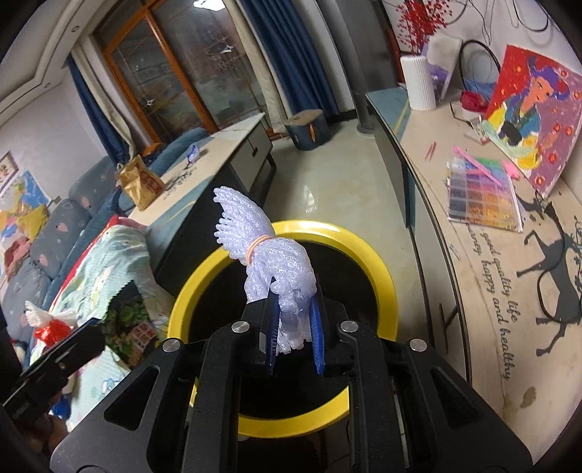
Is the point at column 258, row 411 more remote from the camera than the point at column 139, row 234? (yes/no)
no
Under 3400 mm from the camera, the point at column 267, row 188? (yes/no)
yes
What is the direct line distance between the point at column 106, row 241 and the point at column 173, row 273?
238 mm
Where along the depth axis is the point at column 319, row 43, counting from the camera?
1308 mm
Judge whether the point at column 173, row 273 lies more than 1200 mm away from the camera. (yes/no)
no
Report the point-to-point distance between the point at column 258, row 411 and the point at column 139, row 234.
579 mm
